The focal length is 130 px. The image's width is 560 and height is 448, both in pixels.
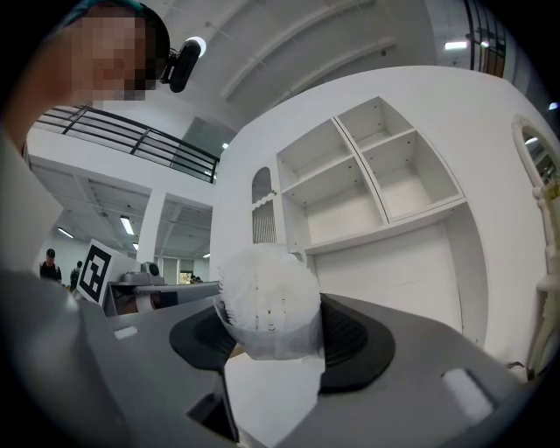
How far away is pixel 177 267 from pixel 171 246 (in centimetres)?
188.0

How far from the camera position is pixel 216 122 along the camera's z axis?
8.426 ft

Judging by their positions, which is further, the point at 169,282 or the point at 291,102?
the point at 169,282

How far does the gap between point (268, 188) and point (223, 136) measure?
330.9 centimetres

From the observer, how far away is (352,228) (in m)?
0.649

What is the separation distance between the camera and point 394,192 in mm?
537

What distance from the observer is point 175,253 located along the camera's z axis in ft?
15.784

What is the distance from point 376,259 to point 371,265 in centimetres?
3.9

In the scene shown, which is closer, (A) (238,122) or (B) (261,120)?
(B) (261,120)

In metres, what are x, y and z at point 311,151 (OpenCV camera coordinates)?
(0.203, -0.480, 0.795)

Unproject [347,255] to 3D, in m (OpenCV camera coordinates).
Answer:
(0.345, 0.158, 0.634)

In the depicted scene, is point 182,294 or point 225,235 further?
point 225,235

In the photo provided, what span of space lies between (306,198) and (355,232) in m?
0.330

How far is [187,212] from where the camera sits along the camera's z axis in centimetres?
231.9

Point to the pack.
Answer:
(268, 301)

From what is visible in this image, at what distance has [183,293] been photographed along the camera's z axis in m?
0.098

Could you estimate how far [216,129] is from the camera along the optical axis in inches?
106.49

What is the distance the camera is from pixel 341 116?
21.71 inches
